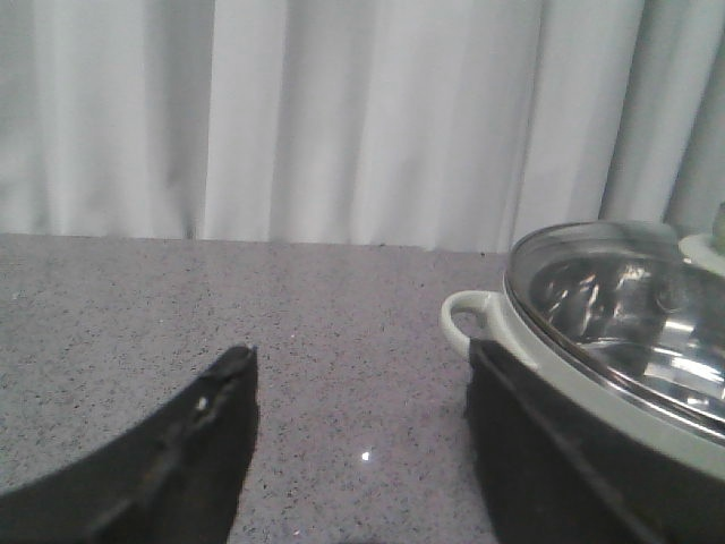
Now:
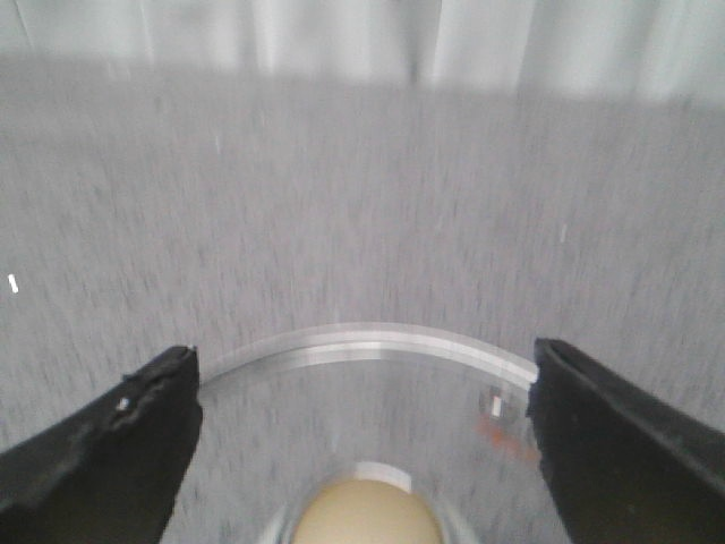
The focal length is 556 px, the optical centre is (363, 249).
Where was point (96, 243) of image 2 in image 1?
out of view
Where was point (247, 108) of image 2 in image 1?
[41, 265]
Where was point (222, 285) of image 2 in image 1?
[25, 410]
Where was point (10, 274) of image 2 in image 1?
out of view
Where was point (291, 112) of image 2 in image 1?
[83, 266]
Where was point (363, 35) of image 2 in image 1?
[145, 205]
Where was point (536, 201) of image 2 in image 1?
[278, 321]
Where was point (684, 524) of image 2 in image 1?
on the gripper
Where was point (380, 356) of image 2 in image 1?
hidden
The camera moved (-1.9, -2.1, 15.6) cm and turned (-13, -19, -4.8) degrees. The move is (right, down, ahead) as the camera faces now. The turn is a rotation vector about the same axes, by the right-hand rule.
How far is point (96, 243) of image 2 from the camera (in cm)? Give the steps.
Same point in image 1: out of view, so can't triangulate
Depth by eye ≈ 34.9 cm
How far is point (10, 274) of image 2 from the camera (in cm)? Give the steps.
Same point in image 1: out of view, so can't triangulate
Depth by eye ≈ 32.7 cm
